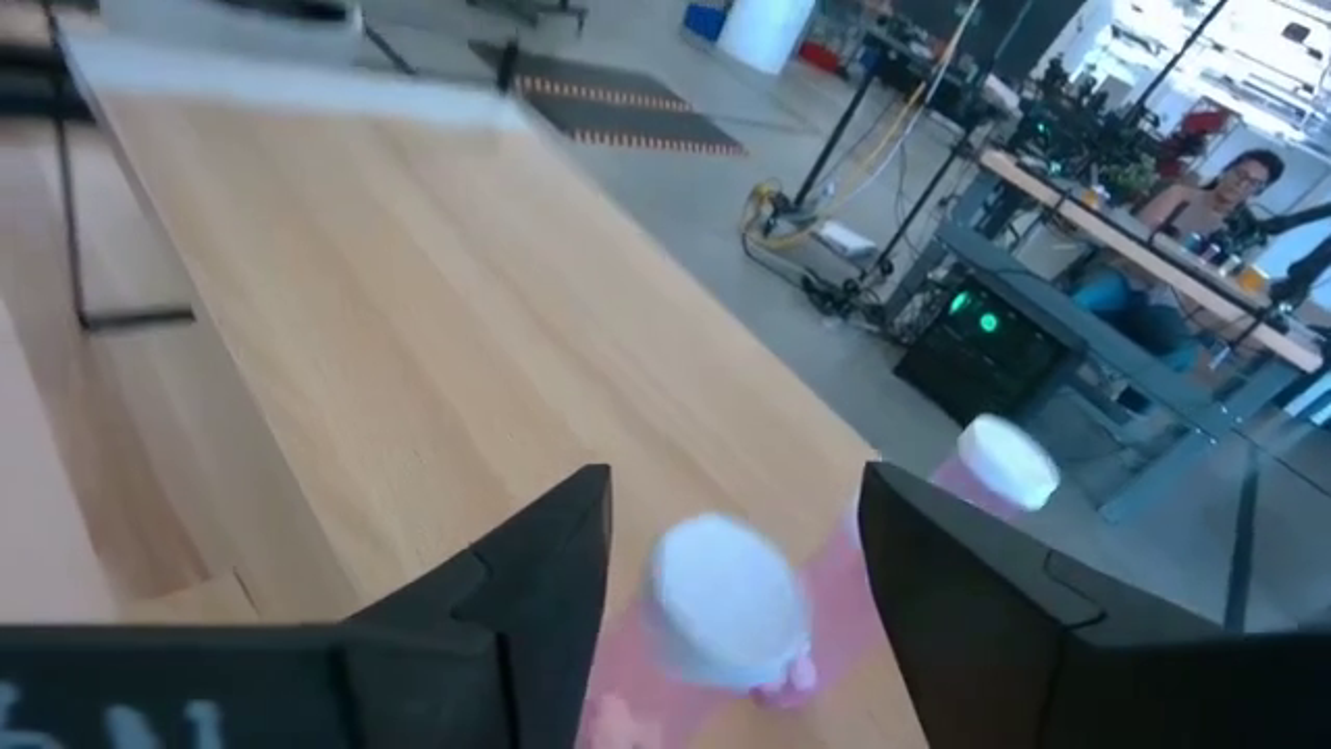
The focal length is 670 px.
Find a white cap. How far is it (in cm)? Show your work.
Position in the image: (1001, 450)
Endpoints: (965, 429), (1051, 494)
Span in pixels = √((1051 − 965)² + (494 − 429)²) = 108 px
True span ≈ 2.8 cm
Depth = focal length × true span ÷ span in pixels = 670 × 2.8 ÷ 108 = 17.4 cm
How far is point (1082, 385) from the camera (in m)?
2.619
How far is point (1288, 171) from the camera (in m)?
2.468
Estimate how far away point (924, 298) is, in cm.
277.5
